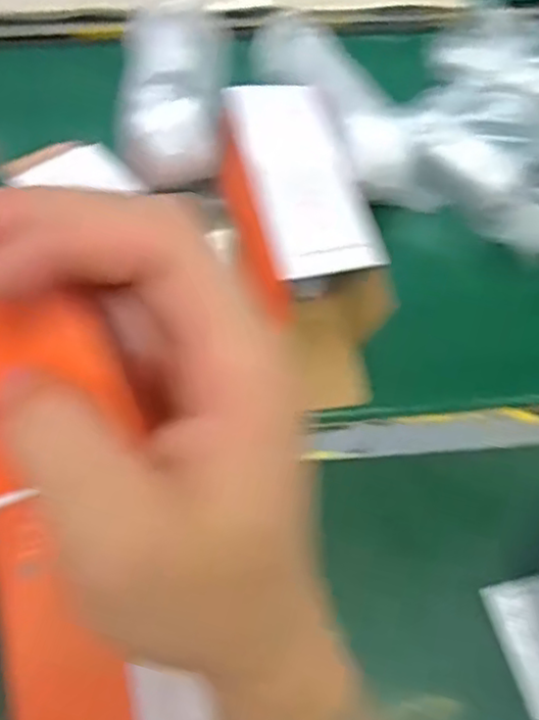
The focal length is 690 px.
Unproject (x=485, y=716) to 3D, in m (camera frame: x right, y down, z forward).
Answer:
(0.116, 0.191, 0.371)

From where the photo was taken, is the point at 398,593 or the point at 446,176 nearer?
the point at 398,593

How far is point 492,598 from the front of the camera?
39.3cm

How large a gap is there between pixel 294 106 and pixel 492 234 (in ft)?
0.557

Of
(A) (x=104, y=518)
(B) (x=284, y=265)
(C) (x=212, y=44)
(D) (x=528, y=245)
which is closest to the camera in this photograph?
(A) (x=104, y=518)

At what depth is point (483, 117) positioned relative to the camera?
524 mm

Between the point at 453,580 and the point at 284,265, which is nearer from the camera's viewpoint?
the point at 453,580

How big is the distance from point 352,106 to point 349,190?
8.8cm

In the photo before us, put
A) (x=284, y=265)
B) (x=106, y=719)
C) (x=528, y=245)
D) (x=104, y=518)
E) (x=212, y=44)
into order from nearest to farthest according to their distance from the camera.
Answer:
(x=104, y=518)
(x=106, y=719)
(x=284, y=265)
(x=528, y=245)
(x=212, y=44)

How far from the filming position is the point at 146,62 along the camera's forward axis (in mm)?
524

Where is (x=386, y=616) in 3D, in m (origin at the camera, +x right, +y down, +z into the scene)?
(0.067, 0.146, 0.394)

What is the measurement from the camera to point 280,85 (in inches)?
20.76

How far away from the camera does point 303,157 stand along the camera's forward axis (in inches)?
19.31

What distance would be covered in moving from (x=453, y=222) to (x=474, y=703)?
325 mm

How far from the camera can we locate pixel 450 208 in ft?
1.726

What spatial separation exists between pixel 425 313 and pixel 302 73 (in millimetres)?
209

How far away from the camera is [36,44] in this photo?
597mm

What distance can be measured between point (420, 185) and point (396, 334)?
0.367 ft

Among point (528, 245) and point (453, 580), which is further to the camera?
point (528, 245)

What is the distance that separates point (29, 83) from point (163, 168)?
0.184 meters

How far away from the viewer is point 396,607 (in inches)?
15.61

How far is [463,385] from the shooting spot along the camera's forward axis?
1.687ft

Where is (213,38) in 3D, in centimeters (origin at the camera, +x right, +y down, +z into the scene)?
(-4.4, -25.2, 55.5)
